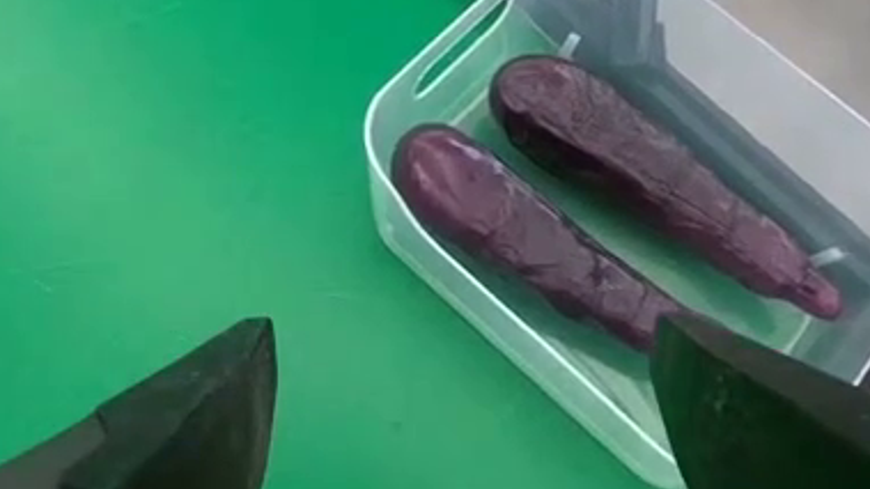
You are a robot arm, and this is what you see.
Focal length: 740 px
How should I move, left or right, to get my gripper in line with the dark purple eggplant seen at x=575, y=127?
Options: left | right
right
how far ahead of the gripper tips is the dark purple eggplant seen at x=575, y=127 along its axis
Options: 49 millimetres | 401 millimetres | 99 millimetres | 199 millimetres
199 millimetres
